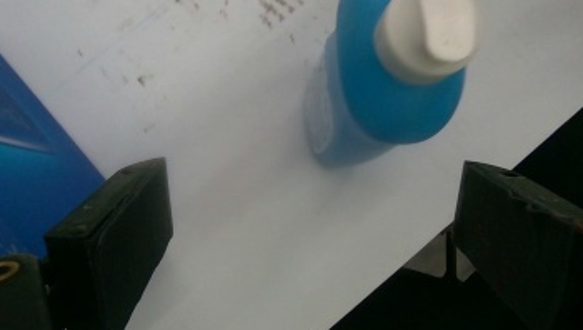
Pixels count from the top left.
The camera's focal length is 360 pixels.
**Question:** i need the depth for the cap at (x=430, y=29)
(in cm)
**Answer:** 10.9 cm

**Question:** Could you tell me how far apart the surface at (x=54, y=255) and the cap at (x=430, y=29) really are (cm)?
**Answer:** 11.2 cm

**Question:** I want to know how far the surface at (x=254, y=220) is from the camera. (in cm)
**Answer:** 29.6 cm

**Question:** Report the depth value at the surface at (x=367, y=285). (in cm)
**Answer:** 30.2 cm

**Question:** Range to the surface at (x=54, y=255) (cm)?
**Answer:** 6.2 cm

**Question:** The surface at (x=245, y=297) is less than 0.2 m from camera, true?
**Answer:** nope

